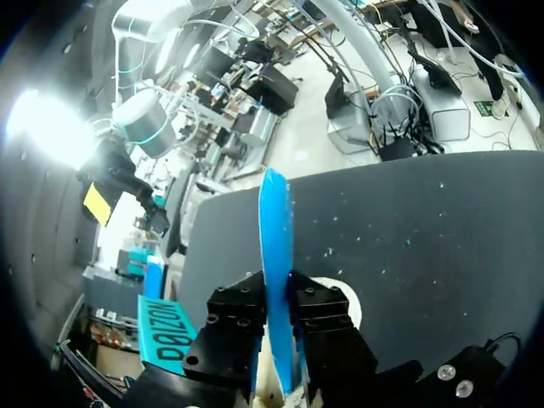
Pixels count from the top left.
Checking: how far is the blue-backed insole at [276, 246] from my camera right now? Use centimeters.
9.3 cm
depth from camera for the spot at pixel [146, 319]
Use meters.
0.306 m
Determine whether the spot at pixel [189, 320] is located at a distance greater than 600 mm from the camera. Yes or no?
no
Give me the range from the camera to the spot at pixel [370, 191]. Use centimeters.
17.7 cm
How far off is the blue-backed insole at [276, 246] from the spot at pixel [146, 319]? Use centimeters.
47.9 cm
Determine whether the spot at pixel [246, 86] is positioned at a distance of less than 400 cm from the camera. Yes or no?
yes
